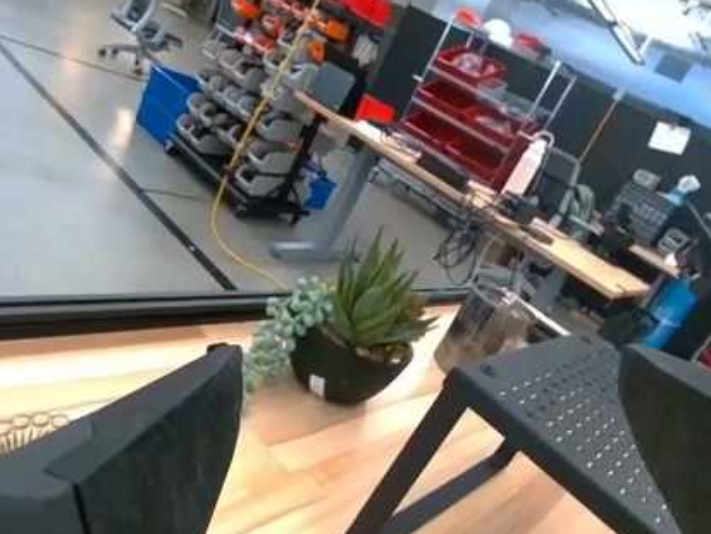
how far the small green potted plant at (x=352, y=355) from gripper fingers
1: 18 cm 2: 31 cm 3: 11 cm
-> 2: 31 cm
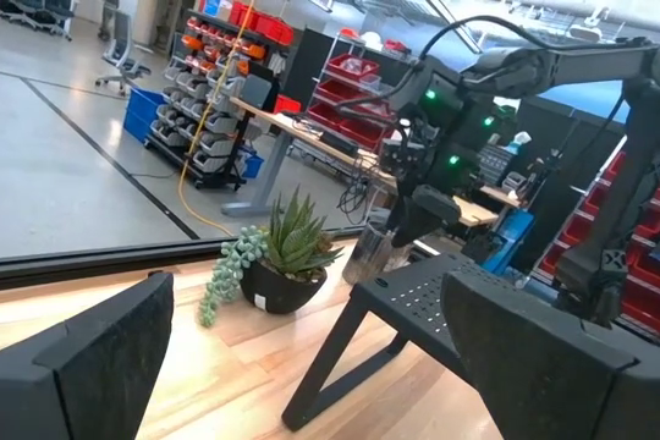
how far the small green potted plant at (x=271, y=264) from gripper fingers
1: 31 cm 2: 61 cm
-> 1: 31 cm
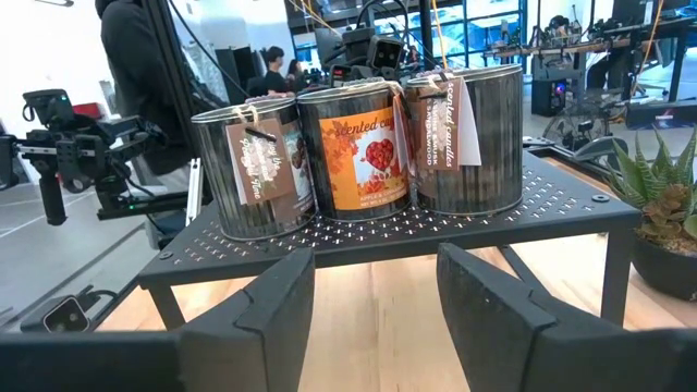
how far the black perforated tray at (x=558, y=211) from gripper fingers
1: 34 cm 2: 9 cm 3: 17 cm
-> 3: 17 cm
